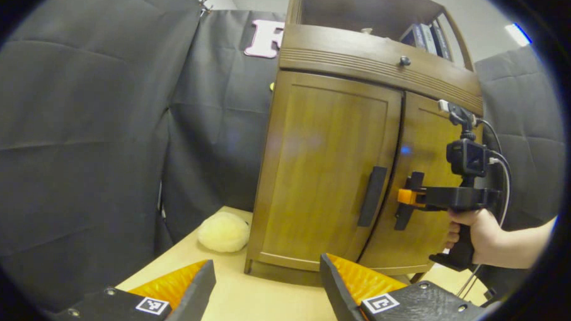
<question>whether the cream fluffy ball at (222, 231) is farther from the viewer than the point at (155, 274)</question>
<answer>Yep</answer>
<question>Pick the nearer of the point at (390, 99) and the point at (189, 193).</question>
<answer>The point at (390, 99)</answer>
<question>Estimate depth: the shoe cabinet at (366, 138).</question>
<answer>41.9 cm</answer>
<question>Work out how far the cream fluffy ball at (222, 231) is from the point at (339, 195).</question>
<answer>40.9 cm</answer>
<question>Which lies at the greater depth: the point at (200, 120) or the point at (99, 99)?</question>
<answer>The point at (200, 120)</answer>
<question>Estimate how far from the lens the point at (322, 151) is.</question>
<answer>43.2 cm</answer>
